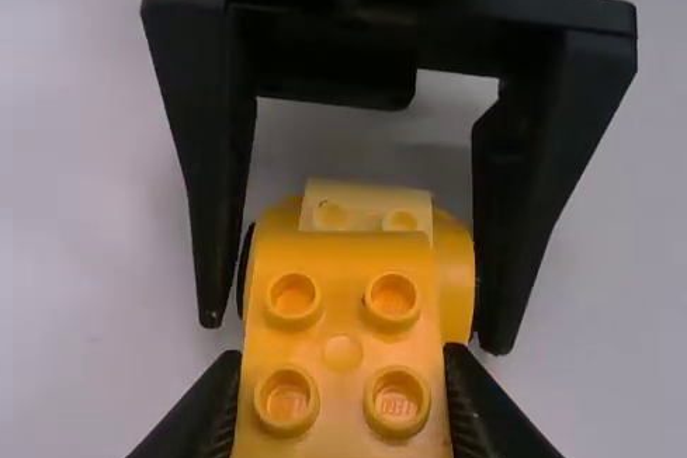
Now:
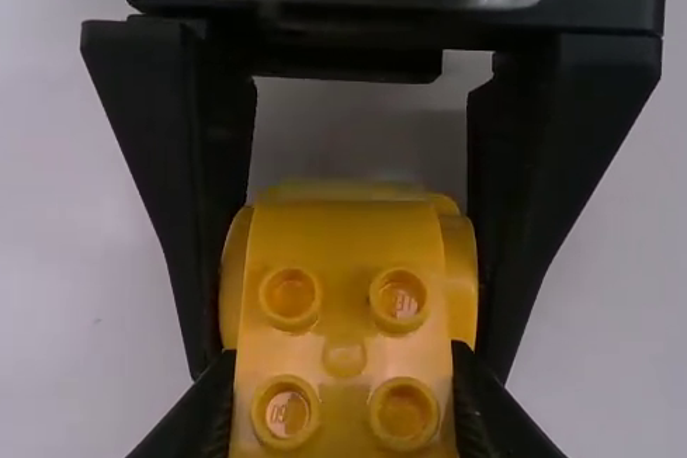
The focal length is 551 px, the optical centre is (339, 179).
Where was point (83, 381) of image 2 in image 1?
[85, 423]
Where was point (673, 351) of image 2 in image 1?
[640, 400]
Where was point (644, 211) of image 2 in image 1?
[604, 278]
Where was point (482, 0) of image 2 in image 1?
moved
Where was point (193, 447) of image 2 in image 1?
on the gripper
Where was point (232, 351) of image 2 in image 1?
on the gripper
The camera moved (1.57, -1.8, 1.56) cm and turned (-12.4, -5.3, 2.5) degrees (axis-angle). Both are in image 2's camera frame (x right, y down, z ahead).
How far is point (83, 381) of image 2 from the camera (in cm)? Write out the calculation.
Match in image 1: (85, 423)
Lens distortion: small
Corrected for the turn = (85, 423) rotated by (12.4, 5.3, -2.5) degrees = (166, 294)
Disparity in y = 294 - 381 = -87 px
Pixels from centre = 294 - 179 = 115 px
Depth = (focal length * move down - pixels from centre * move ahead) / disparity = (551 * (-1.8) - 115 * 1.56) / (-87) = (-991.8 - 179.4) / (-87) = -1171.2 / (-87) = 13.5 cm
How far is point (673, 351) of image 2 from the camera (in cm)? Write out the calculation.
Match in image 1: (640, 400)
Lens distortion: small
Corrected for the turn = (640, 400) rotated by (12.4, 5.3, -2.5) degrees = (696, 265)
Disparity in y = 265 - 351 = -86 px
Pixels from centre = 265 - 179 = 86 px
Depth = (focal length * move down - pixels from centre * move ahead) / disparity = (551 * (-1.8) - 86 * 1.56) / (-86) = (-991.8 - 134.16) / (-86) = -1125.96 / (-86) = 13.1 cm
